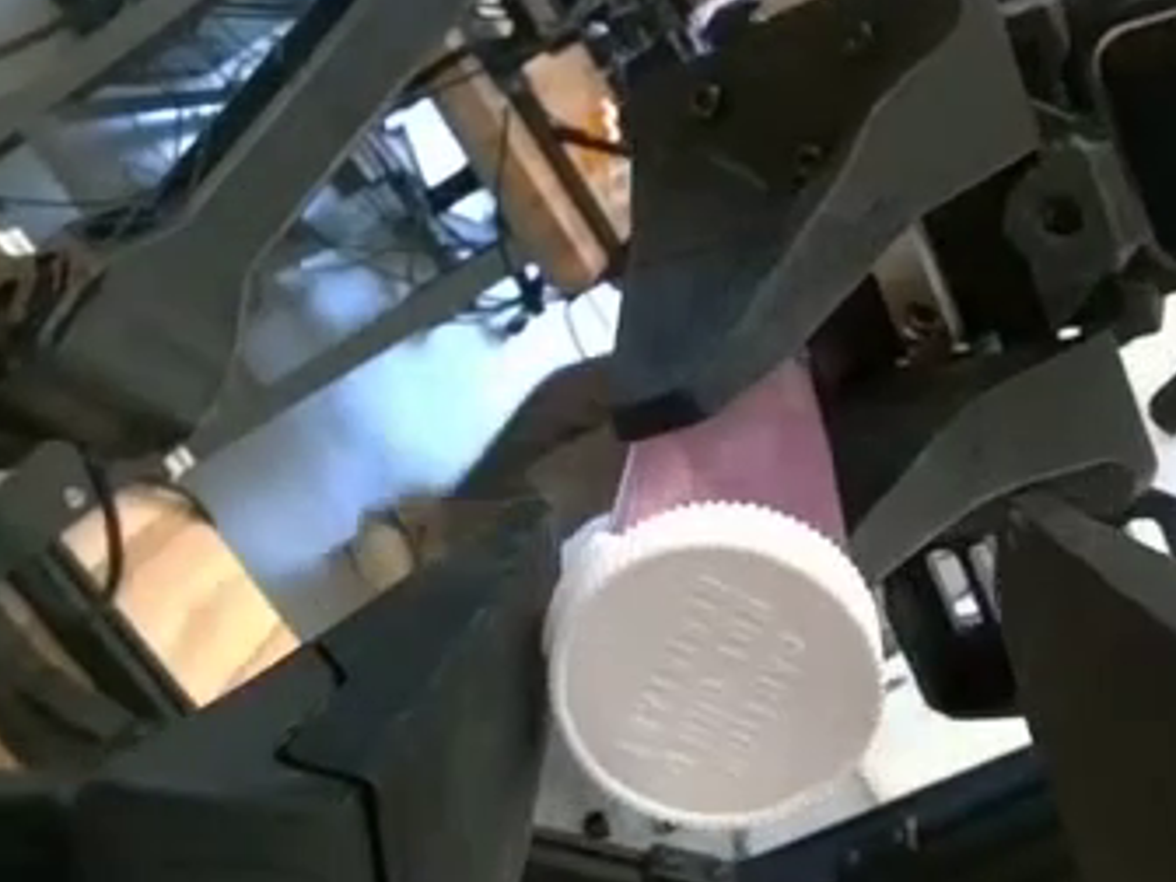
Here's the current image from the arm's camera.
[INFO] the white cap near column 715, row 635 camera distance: 86 mm.
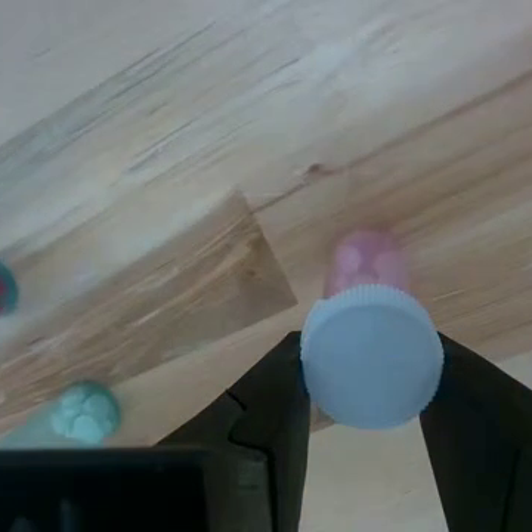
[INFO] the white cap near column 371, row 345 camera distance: 86 mm.
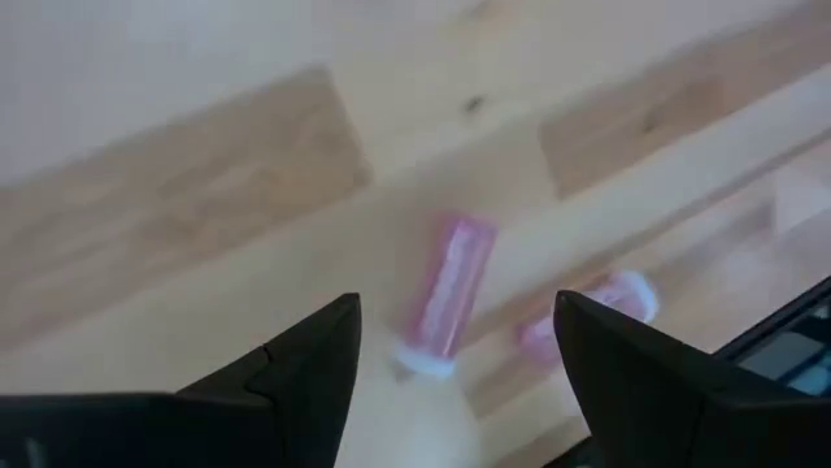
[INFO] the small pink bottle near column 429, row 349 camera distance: 187 mm.
